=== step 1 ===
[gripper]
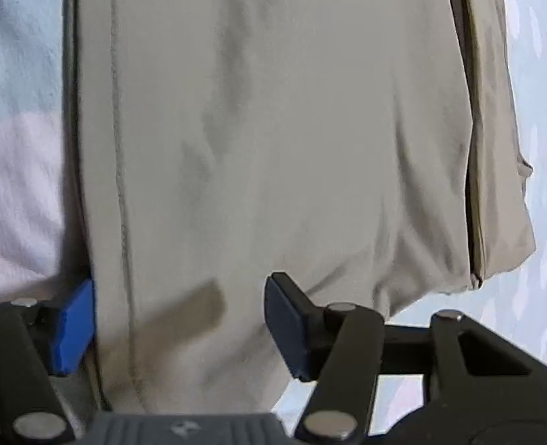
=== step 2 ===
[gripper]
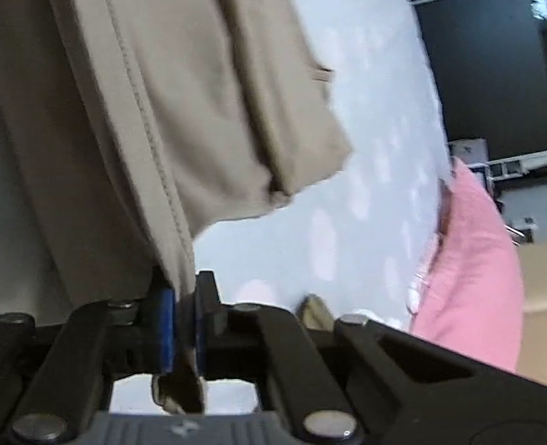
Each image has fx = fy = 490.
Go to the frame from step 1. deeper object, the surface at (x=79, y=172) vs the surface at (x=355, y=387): surface at (x=79, y=172)
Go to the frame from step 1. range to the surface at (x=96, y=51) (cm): 14.2
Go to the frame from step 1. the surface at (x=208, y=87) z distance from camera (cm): 17.4
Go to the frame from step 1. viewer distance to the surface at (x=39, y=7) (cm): 13.0
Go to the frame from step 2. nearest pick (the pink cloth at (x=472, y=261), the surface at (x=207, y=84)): surface at (x=207, y=84)
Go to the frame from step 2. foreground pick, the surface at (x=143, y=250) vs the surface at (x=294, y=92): surface at (x=143, y=250)
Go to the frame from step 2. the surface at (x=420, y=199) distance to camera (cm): 102.5
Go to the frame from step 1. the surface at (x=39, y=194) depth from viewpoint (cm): 13.7
